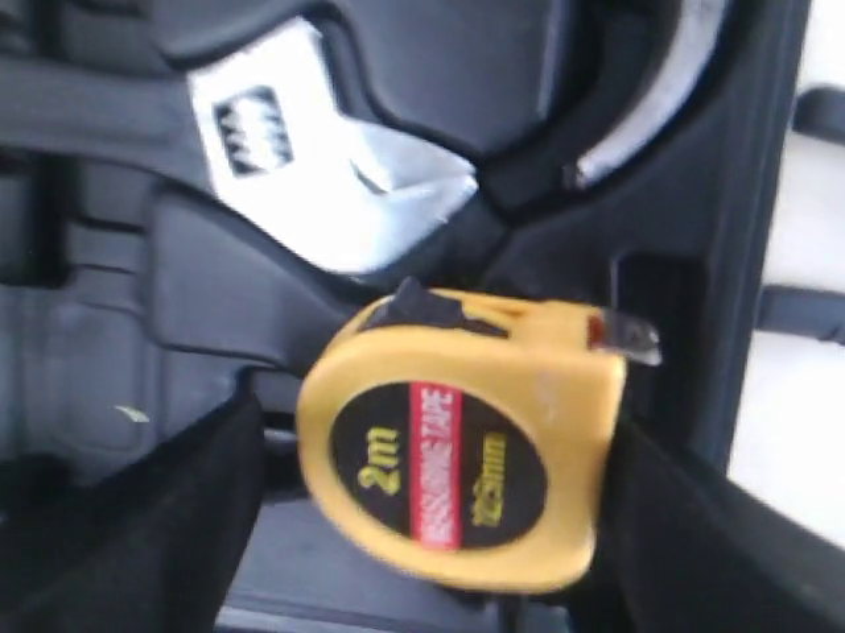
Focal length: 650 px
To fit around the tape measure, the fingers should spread 2 inches.
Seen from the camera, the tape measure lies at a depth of 4 inches.
